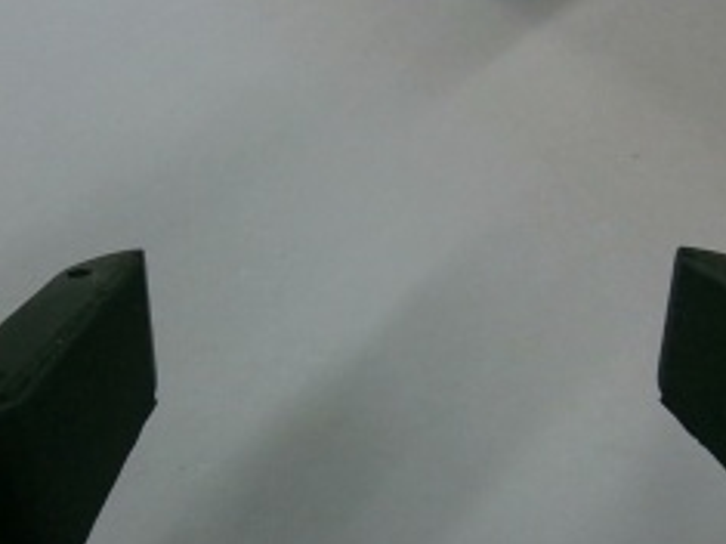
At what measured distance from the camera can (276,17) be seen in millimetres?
209

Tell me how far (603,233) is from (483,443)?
0.068 metres

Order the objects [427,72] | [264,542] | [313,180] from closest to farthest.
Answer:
1. [264,542]
2. [313,180]
3. [427,72]

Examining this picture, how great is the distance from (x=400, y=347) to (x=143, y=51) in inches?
4.69

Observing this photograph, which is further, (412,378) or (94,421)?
(412,378)

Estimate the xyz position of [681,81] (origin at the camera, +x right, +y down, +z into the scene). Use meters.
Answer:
(0.100, -0.060, 0.207)

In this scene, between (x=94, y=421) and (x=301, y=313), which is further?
(x=301, y=313)

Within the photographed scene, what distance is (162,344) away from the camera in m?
0.159

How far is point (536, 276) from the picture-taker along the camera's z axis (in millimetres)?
174

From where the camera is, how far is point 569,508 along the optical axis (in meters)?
0.149

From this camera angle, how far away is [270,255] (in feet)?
0.562

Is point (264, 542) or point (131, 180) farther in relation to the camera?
point (131, 180)

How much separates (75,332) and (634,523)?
0.415ft

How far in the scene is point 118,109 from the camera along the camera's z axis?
0.618ft

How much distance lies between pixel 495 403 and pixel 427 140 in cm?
7.7

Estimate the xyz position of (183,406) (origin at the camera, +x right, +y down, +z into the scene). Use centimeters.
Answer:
(-4.1, 3.0, 15.3)

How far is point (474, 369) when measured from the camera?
0.162m

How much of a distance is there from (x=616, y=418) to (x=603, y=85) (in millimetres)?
104

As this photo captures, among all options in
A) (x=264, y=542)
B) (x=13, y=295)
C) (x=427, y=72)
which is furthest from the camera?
(x=427, y=72)

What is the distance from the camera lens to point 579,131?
0.643 feet

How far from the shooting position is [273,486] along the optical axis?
14.7 centimetres

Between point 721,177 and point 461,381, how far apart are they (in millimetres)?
101

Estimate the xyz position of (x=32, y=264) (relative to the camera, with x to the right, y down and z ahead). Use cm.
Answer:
(-8.2, -0.2, 16.6)
